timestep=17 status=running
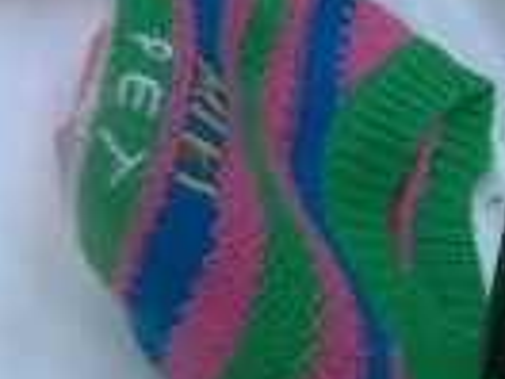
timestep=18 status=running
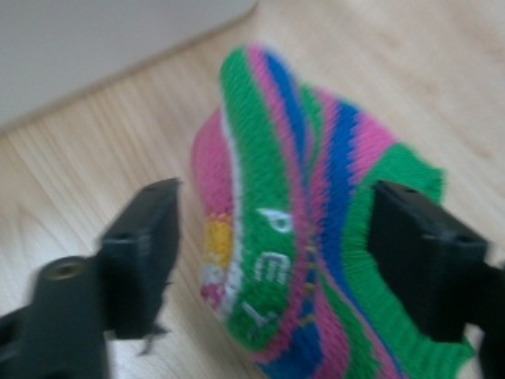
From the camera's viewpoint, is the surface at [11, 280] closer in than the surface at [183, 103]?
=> Yes.
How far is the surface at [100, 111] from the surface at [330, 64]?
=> Straight line: 13.3 cm.
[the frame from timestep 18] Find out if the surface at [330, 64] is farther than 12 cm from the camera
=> Yes.
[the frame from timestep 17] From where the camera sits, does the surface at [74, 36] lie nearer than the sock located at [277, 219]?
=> No.
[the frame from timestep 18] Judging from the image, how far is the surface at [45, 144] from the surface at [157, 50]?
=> Close to 7.5 cm.
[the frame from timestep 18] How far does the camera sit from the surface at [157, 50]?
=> Around 18.3 cm.
